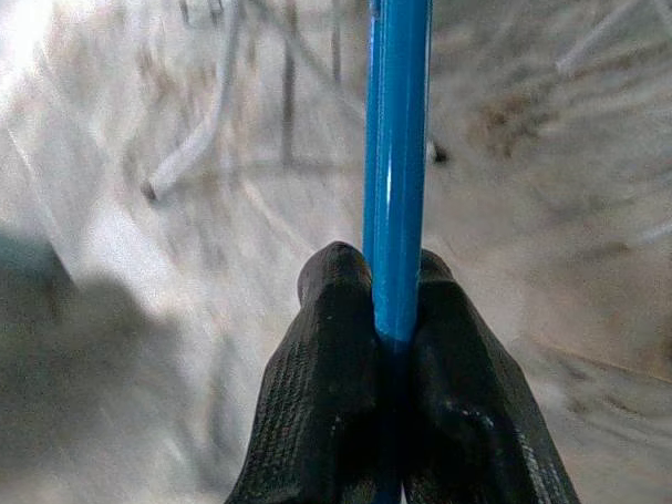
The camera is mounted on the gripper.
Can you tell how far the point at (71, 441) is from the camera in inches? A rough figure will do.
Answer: 30 in
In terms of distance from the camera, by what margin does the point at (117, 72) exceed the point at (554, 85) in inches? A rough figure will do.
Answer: 7 in
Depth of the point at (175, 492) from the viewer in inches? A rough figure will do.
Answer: 27 in
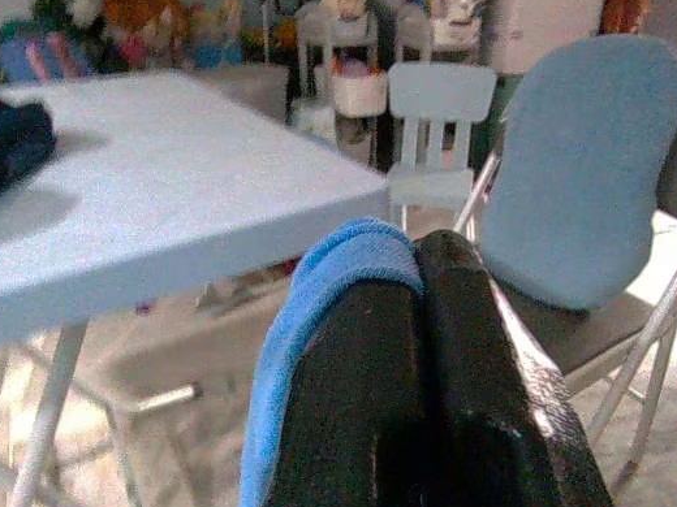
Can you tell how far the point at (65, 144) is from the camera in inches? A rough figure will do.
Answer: 24 in
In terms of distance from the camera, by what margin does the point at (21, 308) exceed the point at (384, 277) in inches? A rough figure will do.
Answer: 10 in
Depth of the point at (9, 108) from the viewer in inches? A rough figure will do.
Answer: 21 in
